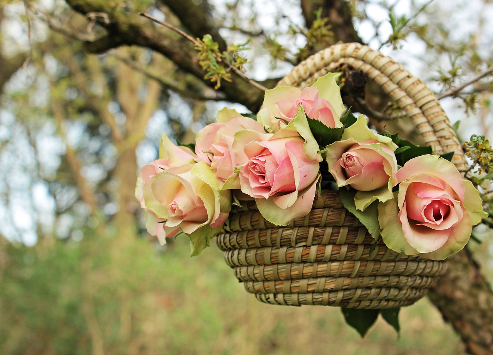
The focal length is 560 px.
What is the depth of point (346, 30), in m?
0.71
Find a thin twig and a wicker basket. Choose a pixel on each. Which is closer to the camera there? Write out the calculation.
Thin twig: pixel (198, 44), depth: about 53.2 cm
Wicker basket: pixel (329, 227), depth: about 44.9 cm
Compare the depths: 44.9 < 53.2
Answer: wicker basket
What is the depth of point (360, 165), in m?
0.43
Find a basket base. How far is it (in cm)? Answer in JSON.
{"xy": [346, 298], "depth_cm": 46.3}
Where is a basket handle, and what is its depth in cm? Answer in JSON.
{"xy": [392, 87], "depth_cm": 52.9}
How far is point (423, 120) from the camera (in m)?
0.52
